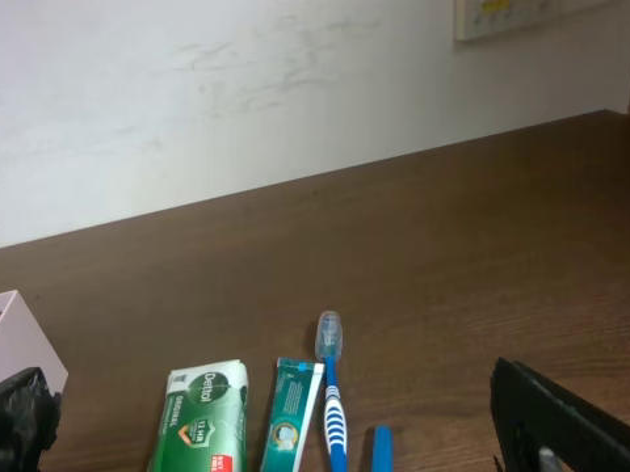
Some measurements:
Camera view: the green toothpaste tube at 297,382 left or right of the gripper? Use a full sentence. In the photo, the green toothpaste tube at 297,382 is found to the right of the gripper.
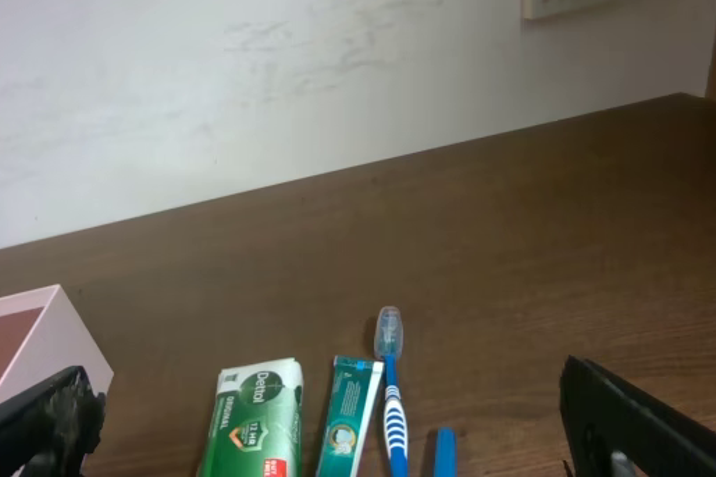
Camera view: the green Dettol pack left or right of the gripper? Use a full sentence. In the photo, the green Dettol pack is found to the left of the gripper.
